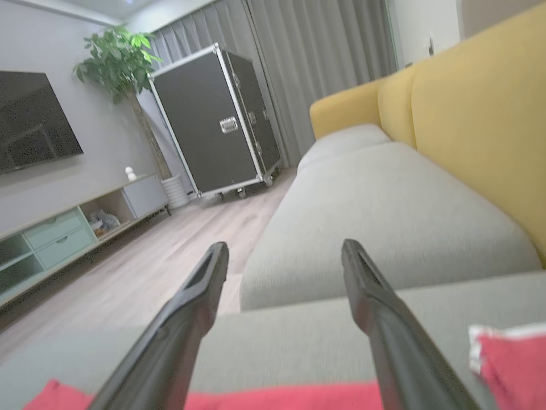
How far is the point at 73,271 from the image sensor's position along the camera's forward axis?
2194mm

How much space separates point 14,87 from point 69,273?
4.715ft

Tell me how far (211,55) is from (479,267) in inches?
96.86

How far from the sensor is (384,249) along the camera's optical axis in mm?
492

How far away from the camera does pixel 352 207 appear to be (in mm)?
650

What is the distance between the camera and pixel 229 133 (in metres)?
2.531

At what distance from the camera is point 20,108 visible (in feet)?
6.962

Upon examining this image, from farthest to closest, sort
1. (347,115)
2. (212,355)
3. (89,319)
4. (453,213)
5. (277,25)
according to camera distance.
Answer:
(277,25) > (347,115) > (89,319) > (453,213) > (212,355)

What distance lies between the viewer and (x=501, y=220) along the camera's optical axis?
1.541ft

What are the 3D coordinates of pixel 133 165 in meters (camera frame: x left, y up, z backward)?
(1.514, 0.427, -3.138)

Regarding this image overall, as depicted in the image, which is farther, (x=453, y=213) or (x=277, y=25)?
(x=277, y=25)

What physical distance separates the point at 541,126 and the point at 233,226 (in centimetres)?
174.7

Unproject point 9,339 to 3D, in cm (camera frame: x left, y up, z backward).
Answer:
(138.8, -70.1, -140.6)

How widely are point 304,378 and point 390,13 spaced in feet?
11.197

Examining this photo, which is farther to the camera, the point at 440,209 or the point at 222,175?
the point at 222,175

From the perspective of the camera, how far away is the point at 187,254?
5.786 feet

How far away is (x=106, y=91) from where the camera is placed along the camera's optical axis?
9.961 ft

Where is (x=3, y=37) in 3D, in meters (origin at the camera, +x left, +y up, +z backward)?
(2.067, 1.282, -2.185)

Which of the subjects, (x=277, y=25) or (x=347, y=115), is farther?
(x=277, y=25)

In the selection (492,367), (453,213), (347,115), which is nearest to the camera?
(492,367)

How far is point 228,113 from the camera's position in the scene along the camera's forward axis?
2476 millimetres

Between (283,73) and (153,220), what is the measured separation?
2.186 meters

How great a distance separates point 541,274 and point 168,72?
2750 millimetres
